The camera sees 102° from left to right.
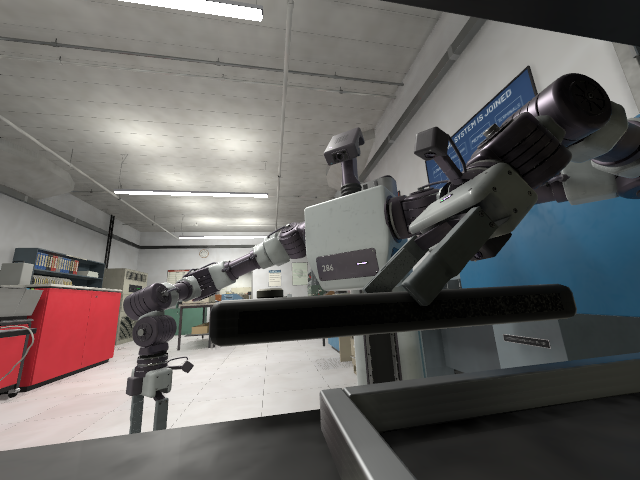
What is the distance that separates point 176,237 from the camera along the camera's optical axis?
27.763ft

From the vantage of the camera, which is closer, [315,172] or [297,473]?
[297,473]

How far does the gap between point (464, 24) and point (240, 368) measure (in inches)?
167.77

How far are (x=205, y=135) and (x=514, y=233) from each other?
4.252m

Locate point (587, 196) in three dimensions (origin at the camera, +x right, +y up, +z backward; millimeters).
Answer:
(435, 71, -418)

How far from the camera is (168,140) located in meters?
4.024

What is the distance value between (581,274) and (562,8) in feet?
1.823

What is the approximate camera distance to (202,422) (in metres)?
1.830

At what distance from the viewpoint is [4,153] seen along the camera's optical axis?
382.7cm

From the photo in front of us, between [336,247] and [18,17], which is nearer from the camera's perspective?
[336,247]

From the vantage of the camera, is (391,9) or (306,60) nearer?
(391,9)

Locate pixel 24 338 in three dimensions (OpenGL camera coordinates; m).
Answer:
(-3.125, -1.042, -2.724)

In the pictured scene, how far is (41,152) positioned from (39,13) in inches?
112.97

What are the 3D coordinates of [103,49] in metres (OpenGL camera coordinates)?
(-2.101, 1.849, -2.500)

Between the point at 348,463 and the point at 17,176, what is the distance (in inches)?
255.34

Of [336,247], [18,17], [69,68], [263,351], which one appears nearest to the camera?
[336,247]

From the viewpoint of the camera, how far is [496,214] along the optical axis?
0.221 meters

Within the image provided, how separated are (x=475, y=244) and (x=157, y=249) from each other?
1015.5cm

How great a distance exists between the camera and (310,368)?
3.141 m

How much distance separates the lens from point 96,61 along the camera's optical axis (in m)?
2.694

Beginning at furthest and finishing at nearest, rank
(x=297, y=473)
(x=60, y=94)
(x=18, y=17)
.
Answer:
1. (x=60, y=94)
2. (x=18, y=17)
3. (x=297, y=473)

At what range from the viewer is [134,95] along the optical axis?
123.90 inches

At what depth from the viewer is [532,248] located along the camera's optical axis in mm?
710
